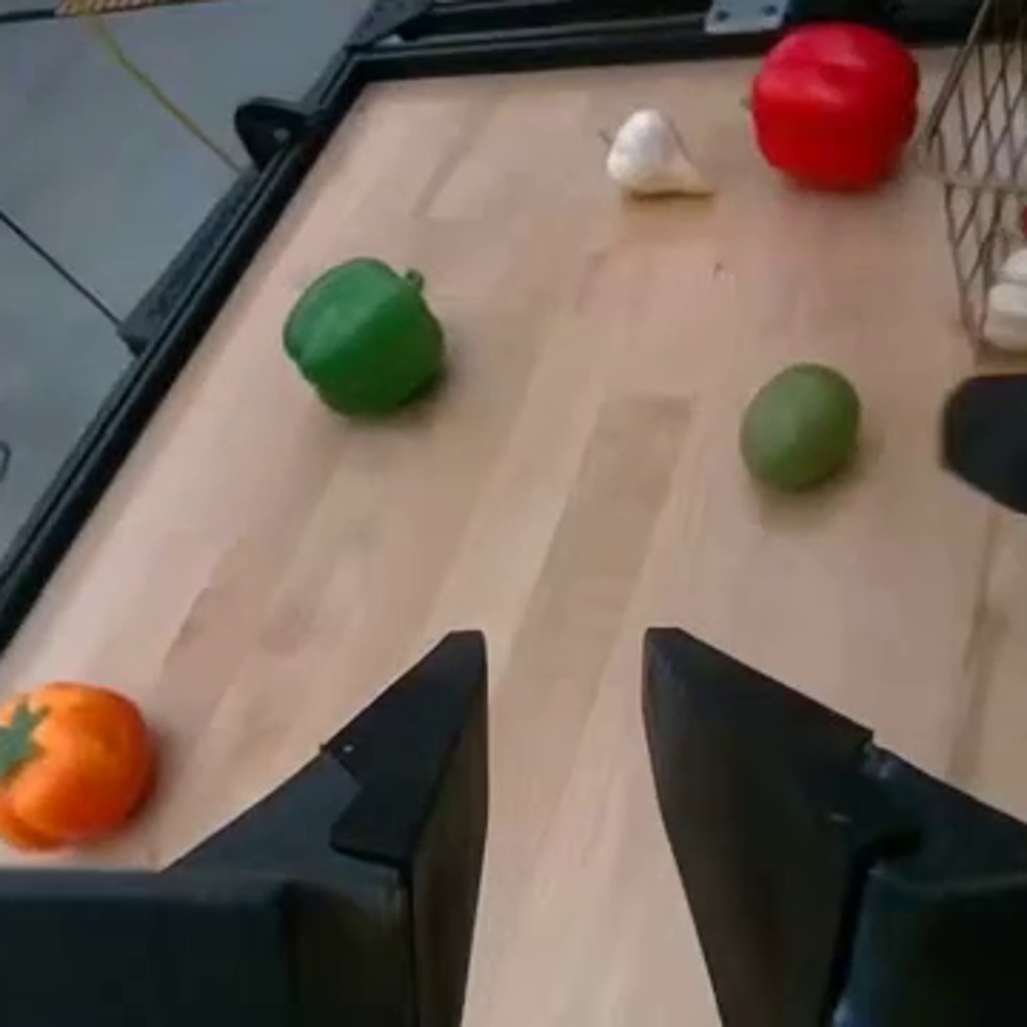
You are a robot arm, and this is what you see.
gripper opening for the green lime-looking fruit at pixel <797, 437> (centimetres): 5.7
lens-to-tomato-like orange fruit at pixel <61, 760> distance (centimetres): 41.5
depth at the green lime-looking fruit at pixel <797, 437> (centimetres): 40.8
